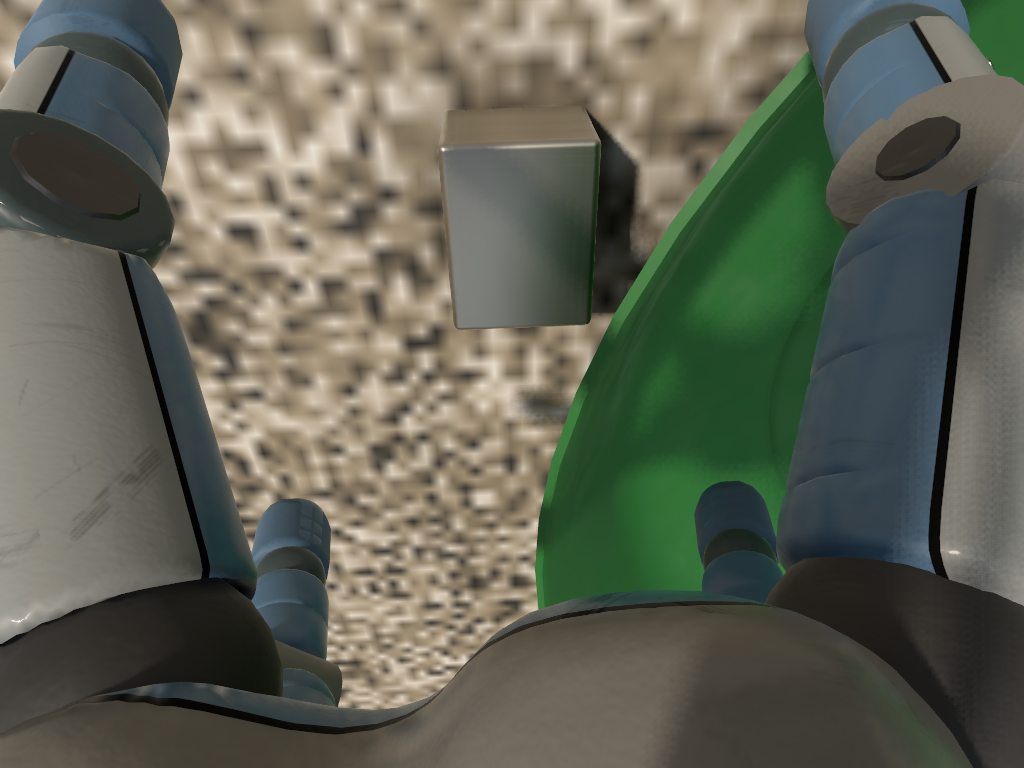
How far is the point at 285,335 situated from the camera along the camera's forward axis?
0.33 metres

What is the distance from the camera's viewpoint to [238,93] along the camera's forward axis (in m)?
0.26

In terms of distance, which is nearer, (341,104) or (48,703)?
(48,703)

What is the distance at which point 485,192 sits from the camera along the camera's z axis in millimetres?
240

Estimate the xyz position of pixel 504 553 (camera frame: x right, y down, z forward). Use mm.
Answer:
(-5, 119, 448)

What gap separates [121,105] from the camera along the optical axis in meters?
0.08

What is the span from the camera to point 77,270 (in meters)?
0.06

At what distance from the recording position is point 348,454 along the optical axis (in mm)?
386

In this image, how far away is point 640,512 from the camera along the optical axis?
358mm

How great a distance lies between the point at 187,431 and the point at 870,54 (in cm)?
9.8

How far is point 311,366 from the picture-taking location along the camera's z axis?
346 mm

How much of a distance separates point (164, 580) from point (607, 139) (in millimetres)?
269

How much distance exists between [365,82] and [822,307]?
0.799 ft

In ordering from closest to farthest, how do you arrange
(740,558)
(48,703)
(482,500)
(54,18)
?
(48,703)
(54,18)
(740,558)
(482,500)

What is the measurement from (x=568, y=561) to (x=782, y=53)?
22.9cm

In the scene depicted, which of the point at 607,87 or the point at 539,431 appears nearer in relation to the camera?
the point at 607,87

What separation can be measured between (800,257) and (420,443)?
228mm

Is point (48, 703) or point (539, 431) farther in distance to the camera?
point (539, 431)

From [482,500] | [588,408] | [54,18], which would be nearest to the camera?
[54,18]

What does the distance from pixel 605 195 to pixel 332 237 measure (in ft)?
0.42

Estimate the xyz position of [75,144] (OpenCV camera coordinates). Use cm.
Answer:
(-4.9, -2.7, 7.2)

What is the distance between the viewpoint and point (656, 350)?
0.962ft

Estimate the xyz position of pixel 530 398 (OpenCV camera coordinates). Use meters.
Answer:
(0.011, 0.008, 0.365)
